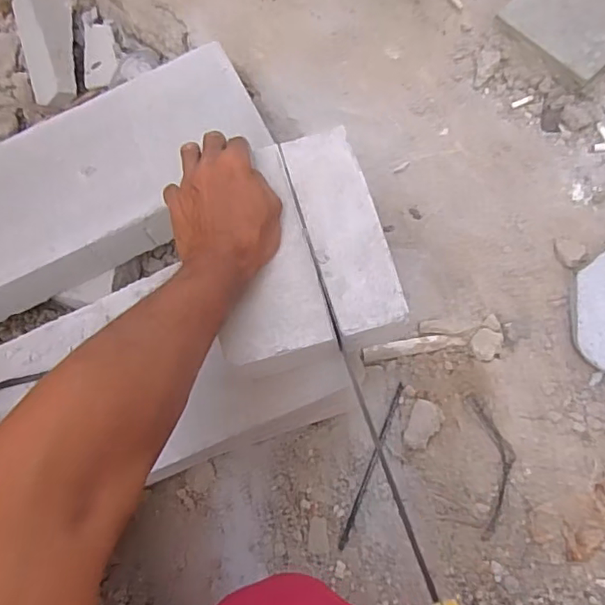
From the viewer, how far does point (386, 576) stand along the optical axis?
0.59m

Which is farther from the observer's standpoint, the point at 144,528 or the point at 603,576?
the point at 144,528

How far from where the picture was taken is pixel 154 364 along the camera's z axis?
311 mm

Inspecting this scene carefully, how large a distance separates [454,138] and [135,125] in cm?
40.9

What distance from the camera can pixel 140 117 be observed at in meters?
0.68

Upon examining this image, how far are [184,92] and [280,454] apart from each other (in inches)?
17.71

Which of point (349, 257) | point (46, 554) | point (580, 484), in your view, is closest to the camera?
point (46, 554)

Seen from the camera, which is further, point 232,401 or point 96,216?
point 96,216

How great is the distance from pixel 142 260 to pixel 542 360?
0.54 meters

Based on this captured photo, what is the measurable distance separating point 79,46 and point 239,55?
0.954 ft

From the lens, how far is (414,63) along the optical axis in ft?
2.60

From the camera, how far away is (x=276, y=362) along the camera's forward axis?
21.22 inches

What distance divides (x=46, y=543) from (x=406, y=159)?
65.1 cm

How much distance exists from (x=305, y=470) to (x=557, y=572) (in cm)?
28.1

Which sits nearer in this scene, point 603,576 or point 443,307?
point 603,576

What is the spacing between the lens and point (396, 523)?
61.9cm

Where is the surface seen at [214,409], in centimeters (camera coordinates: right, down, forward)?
(-8.6, 10.4, 53.1)

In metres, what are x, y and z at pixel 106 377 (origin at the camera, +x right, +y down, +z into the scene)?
(-0.100, 0.038, 0.276)

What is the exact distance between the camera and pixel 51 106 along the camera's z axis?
0.87 meters

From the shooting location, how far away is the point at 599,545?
0.58 m

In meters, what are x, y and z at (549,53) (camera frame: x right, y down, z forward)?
(0.307, -0.309, 0.729)

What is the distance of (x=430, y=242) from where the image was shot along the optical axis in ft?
2.36

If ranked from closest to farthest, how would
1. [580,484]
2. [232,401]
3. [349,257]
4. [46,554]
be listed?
1. [46,554]
2. [349,257]
3. [232,401]
4. [580,484]
